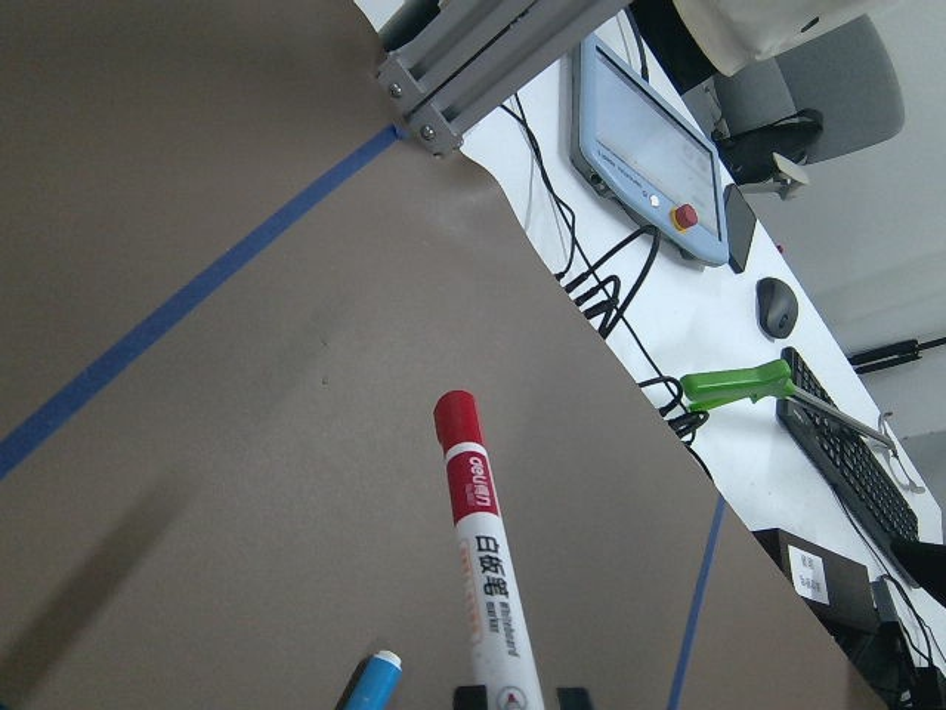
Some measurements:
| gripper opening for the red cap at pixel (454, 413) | 15 millimetres. |
